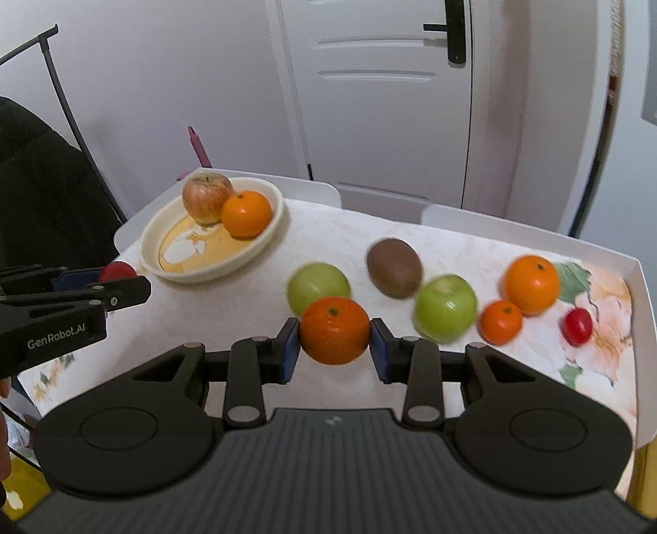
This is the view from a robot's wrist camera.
object width the kiwi at pixel (394, 267): 2.1 inches.
nearer of the kiwi at pixel (394, 267) and the small mandarin at pixel (501, 323): The small mandarin.
distance between the kiwi at pixel (394, 267) and the red cherry tomato at pixel (577, 327): 7.2 inches.
